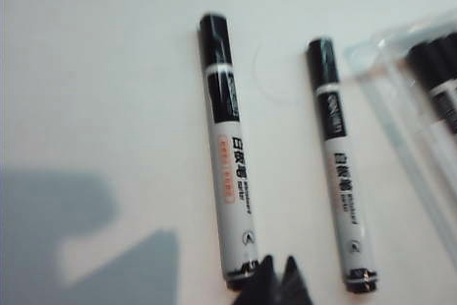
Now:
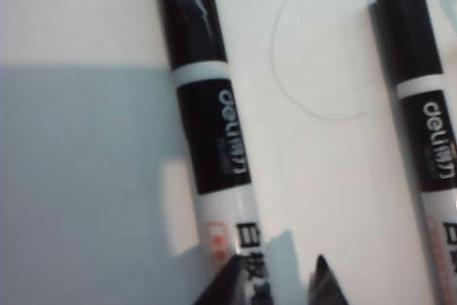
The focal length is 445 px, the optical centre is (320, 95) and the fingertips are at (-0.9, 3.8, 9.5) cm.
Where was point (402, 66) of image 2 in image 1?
[319, 79]
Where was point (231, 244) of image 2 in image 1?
[229, 145]
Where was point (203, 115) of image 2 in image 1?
[219, 88]
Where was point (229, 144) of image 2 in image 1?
[231, 101]
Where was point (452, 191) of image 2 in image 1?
[339, 138]
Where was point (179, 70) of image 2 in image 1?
[209, 67]
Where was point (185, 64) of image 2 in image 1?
[212, 64]
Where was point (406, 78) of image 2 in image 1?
[320, 85]
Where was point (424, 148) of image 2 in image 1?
[326, 117]
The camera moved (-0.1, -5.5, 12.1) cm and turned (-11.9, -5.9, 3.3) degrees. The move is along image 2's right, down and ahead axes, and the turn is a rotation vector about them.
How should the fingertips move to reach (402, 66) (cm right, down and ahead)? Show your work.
Match in image 1: (319, 79)
Lens distortion: small
Without the rotation = (319, 79) rotated by (11.9, 5.9, -3.3) degrees = (362, -17)
Parallax in y = -17 - 66 = -83 px
Pixels from centre = -17 - 95 = -112 px
Depth = (focal length · move down - pixels from centre · move ahead) / parallax = (445 · (-5.5) - (-112) · 12.1) / (-83) = (-2447.5 - (-1355.2)) / (-83) = -1092.3 / (-83) = 13.2 cm
Right of the camera = (x - centre x) · depth / focal length = (402 - 320) · 13.2 / 445 = 2.4 cm
Down from the camera = (y - centre y) · depth / focal length = (66 - 95) · 13.2 / 445 = -0.9 cm
From the fingertips = (right, down, depth) - fingertips = (2.4, -0.9, 13.2) - (-0.9, 3.8, 9.5) = (3.3, -4.7, 3.7) cm
Would the fingertips close on that exact spot? no
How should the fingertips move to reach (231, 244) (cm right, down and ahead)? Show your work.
Match in image 1: (229, 145)
Lens distortion: small
Without the rotation = (229, 145) rotated by (11.9, 5.9, -3.3) degrees = (277, 56)
Parallax in y = 56 - 244 = -188 px
Pixels from centre = 56 - 95 = -39 px
Depth = (focal length · move down - pixels from centre · move ahead) / parallax = (445 · (-5.5) - (-39) · 12.1) / (-188) = (-2447.5 - (-471.9)) / (-188) = -1975.6 / (-188) = 10.5 cm
Right of the camera = (x - centre x) · depth / focal length = (231 - 320) · 10.5 / 445 = -2.1 cm
Down from the camera = (y - centre y) · depth / focal length = (244 - 95) · 10.5 / 445 = 3.5 cm
From the fingertips = (right, down, depth) - fingertips = (-2.1, 3.5, 10.5) - (-0.9, 3.8, 9.5) = (-1.2, -0.3, 1.0) cm
Would the fingertips close on that exact spot? maybe
